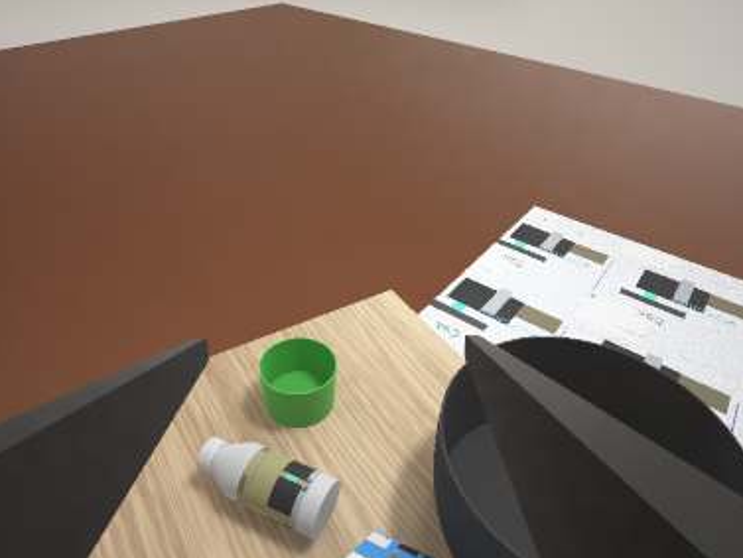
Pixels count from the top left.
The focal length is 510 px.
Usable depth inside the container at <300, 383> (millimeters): 47
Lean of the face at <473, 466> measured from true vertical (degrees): 90
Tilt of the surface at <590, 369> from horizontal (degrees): 87
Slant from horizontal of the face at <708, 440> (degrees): 88
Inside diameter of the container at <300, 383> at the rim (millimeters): 73
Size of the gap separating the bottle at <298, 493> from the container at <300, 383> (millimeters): 44
